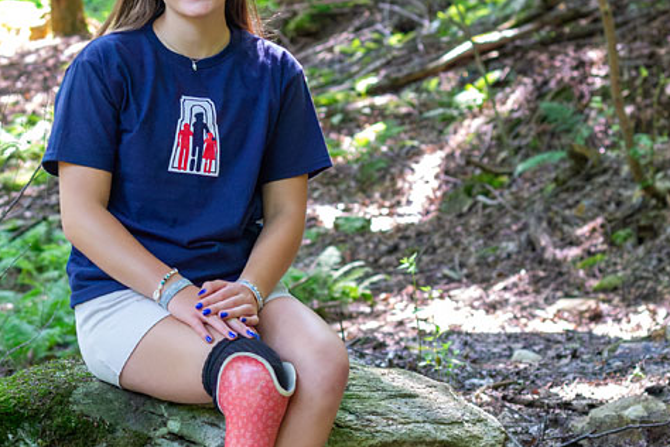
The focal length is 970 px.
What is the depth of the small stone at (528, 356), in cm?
518.0
